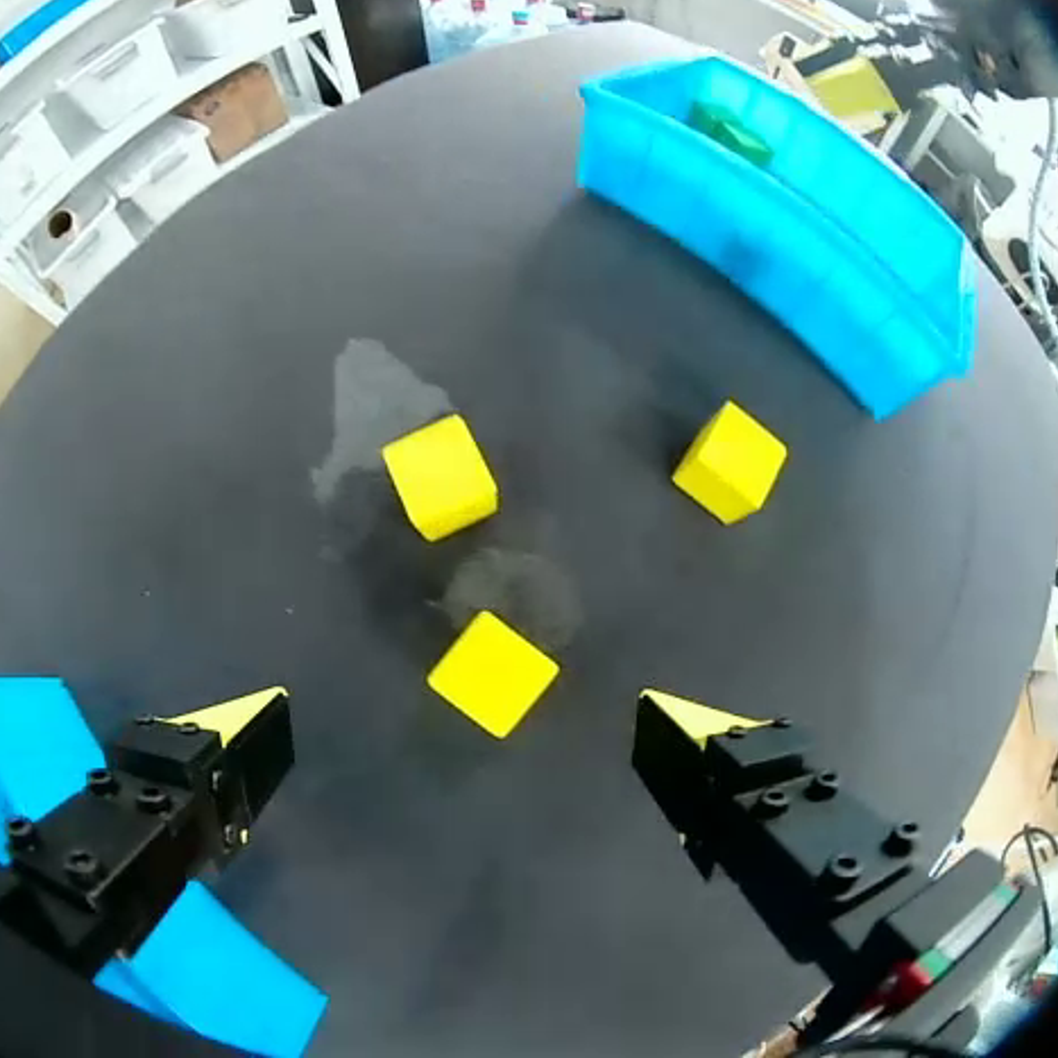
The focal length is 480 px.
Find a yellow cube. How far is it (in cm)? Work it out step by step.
Location: (492, 673)
Edge pixels: (463, 712), (521, 637)
Apparent size = sqrt((521 - 463)^2 + (712 - 637)^2) = 95 px
True size: about 3.0 cm
Depth = focal length * true size / apparent size = 480 * 3.0 / 95 = 15.2 cm
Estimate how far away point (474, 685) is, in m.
0.14
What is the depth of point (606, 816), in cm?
15.5
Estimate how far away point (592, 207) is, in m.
0.22
